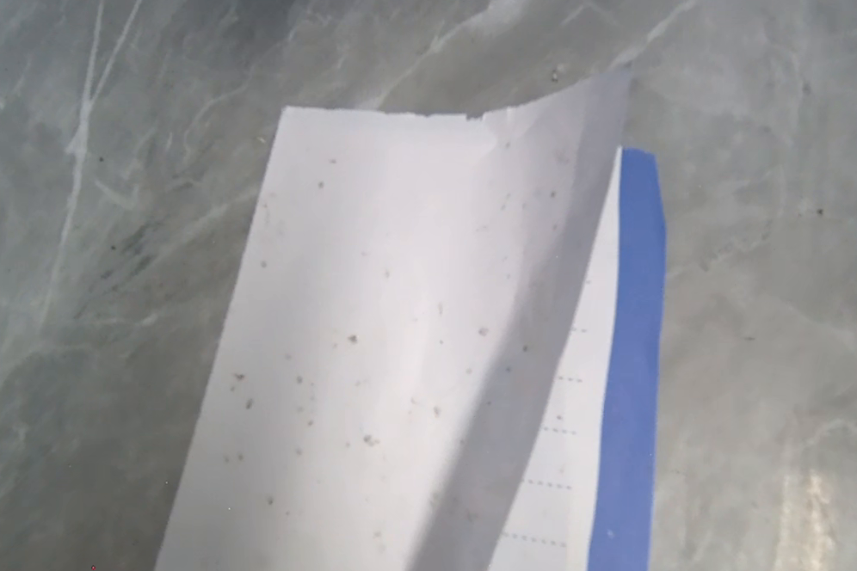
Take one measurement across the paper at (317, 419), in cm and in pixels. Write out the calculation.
Actual span ~ 6.5 cm
Edges: (206, 388), (521, 477)
Apparent span = sqrt((521 - 206)**2 + (477 - 388)**2) = 327 px
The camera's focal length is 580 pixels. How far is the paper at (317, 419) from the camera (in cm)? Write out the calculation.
Distance = focal length * actual span / apparent span = 580 * 6.5 / 327 = 11.5 cm
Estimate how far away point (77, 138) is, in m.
0.137
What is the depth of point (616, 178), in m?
0.121
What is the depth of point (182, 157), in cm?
13.3
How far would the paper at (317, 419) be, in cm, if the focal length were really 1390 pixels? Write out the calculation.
Distance = focal length * actual span / apparent span = 1390 * 6.5 / 327 = 27.6 cm
